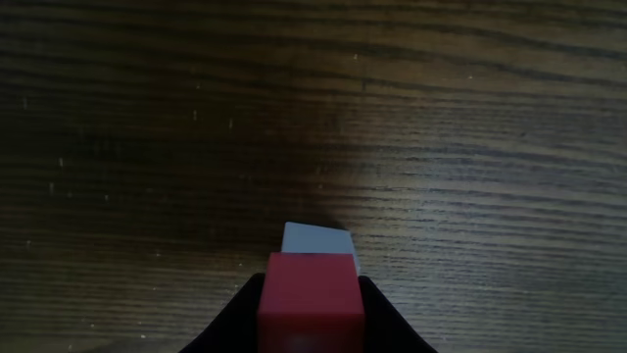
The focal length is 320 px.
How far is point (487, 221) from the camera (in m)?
0.127
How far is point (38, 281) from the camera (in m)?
0.130
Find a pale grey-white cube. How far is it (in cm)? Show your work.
Location: (318, 238)
Opposite edges: (283, 234), (355, 250)
Apparent span = √((355 − 283)² + (250 − 234)²) = 74 px
Actual span ≈ 2.8 cm
Distance from the camera = focal length × actual span ÷ apparent span = 320 × 2.8 ÷ 74 = 12.1 cm
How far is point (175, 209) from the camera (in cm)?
12.3
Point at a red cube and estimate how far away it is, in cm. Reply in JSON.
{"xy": [311, 293], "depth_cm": 8.2}
